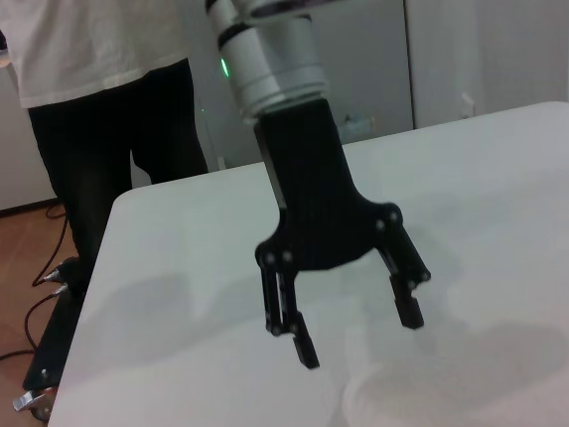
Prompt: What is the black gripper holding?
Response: The gripper isn't holding anything.

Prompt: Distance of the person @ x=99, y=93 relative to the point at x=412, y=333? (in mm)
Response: 898mm

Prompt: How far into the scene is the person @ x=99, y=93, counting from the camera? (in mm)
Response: 1178mm

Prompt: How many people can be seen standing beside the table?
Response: One person

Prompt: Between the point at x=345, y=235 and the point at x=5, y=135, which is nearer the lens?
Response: the point at x=345, y=235

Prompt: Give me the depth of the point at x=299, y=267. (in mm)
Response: 364mm

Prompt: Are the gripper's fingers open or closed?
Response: The gripper's fingers are open.

